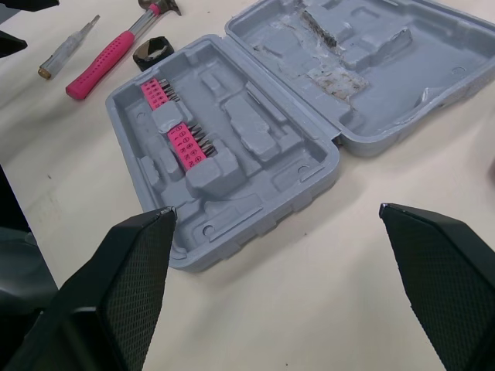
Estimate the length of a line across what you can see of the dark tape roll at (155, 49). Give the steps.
Actual size ≈ 4.2 cm
Edge pixels: (135, 62), (169, 41)
Apparent size = √((169 − 135)² + (62 − 41)²) = 40 px
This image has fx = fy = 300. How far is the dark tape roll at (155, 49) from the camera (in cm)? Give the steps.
Distance from the camera = focal length × actual size / apparent size = 300 × 4.2 / 40 = 31.5 cm
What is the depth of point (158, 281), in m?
0.084
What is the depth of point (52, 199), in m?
0.251
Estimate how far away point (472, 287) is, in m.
0.062
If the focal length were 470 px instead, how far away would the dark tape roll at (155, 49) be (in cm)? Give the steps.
Distance from the camera = focal length × actual size / apparent size = 470 × 4.2 / 40 = 49.4 cm
